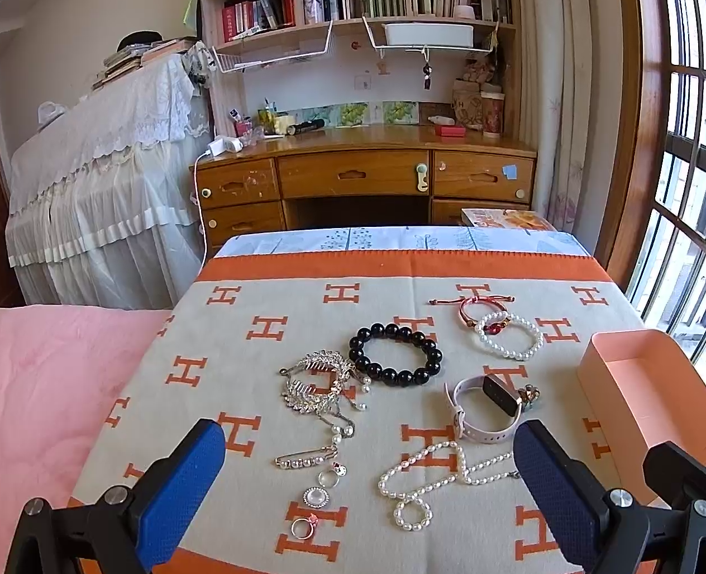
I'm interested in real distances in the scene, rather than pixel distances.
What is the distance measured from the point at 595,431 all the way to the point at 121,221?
1516 mm

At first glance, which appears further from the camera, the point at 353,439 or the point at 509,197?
the point at 509,197

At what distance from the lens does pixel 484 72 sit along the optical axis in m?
1.148

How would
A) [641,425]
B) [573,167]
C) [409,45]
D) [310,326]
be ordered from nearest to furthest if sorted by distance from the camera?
1. [641,425]
2. [310,326]
3. [573,167]
4. [409,45]

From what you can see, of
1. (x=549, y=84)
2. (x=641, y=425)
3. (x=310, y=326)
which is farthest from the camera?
(x=549, y=84)

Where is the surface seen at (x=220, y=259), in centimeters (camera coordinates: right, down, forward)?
(-23.1, -5.2, 57.1)

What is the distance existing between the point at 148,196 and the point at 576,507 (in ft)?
4.487

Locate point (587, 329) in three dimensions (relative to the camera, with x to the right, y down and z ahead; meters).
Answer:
(0.286, 0.044, 0.347)

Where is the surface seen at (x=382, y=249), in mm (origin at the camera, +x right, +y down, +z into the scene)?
(46, -59, 537)

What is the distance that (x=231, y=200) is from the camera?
1153mm

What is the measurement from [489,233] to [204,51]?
49.16 inches

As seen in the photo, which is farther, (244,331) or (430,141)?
(430,141)

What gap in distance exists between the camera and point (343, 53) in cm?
127.7

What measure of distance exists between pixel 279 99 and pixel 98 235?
1009mm

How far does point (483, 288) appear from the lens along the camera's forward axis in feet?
1.417

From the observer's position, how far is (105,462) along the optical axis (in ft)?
0.814

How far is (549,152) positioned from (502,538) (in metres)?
1.060

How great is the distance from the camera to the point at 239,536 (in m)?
0.198

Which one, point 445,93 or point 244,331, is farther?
point 445,93

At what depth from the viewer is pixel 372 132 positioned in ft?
3.944

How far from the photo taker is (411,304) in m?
0.417

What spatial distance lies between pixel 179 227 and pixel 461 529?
1344mm

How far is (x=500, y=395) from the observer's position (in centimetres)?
27.2
